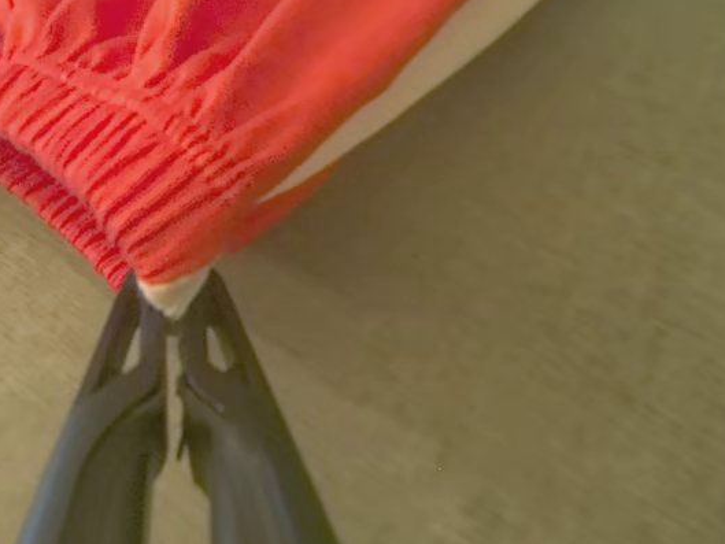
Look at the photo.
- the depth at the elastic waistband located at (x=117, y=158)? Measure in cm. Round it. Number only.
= 11
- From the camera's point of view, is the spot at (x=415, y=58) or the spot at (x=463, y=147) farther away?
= spot at (x=463, y=147)
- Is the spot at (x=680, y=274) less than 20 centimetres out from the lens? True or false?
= true
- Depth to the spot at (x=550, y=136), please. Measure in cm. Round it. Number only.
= 17
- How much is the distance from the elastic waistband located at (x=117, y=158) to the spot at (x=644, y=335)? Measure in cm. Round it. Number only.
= 11
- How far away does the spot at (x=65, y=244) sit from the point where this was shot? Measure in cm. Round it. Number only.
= 16
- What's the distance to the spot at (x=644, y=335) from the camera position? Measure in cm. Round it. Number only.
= 15
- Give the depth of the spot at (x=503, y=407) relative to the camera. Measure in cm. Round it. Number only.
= 15
